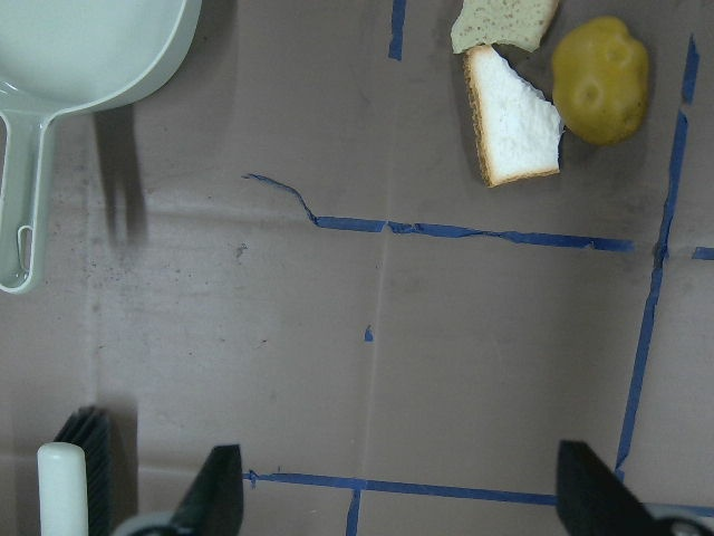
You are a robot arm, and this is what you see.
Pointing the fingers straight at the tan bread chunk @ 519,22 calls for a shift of 11.1 cm to the right and 21.9 cm up.
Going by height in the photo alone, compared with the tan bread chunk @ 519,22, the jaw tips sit lower.
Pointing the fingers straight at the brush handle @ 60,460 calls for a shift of 25.5 cm to the left and 12.7 cm down.
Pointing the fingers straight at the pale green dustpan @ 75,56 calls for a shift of 24.5 cm to the left and 20.0 cm up.
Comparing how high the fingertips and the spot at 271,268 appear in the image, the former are lower.
